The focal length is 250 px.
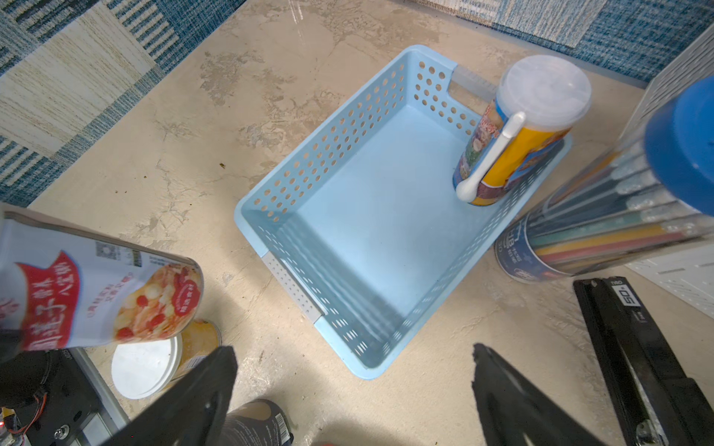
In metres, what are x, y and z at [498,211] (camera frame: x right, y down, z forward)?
(0.177, -0.011, 0.303)

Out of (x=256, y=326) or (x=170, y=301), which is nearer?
(x=170, y=301)

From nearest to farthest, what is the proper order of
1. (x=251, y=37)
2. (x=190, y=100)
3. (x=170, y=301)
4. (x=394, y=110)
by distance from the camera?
(x=170, y=301) < (x=394, y=110) < (x=190, y=100) < (x=251, y=37)

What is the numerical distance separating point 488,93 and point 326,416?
1.240 feet

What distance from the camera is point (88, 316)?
0.137 meters

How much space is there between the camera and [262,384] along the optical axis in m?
0.288

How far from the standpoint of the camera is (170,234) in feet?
1.211

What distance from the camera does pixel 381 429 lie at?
0.852 ft

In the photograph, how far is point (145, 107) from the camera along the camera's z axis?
18.31 inches

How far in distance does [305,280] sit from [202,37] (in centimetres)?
60.3

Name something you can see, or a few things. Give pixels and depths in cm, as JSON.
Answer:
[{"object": "pink-labelled can", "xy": [104, 294], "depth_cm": 14.1}, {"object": "orange-yellow can", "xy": [513, 154], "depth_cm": 22.6}, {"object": "light blue basket", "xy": [294, 285], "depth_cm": 23.5}, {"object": "short yellow can", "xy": [145, 364], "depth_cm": 23.8}]

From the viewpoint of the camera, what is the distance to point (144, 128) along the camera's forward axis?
447mm

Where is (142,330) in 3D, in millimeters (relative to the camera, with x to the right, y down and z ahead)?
(-141, 68, 168)

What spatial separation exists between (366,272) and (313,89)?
305 mm

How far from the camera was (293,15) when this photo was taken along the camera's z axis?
1.642 ft

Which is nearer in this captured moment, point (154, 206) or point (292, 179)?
point (292, 179)

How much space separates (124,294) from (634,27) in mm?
633

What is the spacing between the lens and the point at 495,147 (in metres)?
0.228
